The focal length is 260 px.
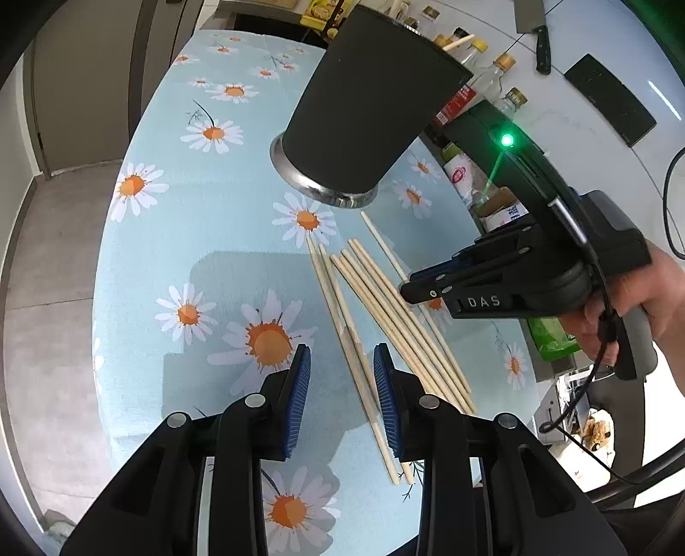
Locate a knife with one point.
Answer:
[534, 30]

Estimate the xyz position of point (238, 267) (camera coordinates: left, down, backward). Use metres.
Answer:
(0.068, -0.012, -0.162)

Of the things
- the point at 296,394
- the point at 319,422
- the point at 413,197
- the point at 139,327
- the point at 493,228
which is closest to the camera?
the point at 296,394

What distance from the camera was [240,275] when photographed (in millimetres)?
160

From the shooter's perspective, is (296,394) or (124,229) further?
(124,229)

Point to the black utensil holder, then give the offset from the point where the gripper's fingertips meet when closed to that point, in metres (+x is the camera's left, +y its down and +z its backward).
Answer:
(367, 111), offset (-0.017, -0.156, -0.024)

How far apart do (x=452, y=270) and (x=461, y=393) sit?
114mm

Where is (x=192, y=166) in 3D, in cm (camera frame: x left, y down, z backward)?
(12.3, -9.8, -17.4)

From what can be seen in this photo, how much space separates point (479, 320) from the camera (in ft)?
0.854

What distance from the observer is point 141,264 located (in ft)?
0.426

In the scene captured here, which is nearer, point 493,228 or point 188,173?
point 188,173

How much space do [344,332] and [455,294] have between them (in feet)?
0.262

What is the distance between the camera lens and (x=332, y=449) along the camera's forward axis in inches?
5.47

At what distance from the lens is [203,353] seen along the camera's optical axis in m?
0.130

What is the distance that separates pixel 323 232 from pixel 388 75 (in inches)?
5.13

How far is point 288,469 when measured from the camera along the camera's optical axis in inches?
4.81

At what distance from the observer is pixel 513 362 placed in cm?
26.5

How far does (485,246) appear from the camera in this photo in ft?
0.573

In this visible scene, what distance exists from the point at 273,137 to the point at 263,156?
0.037 m
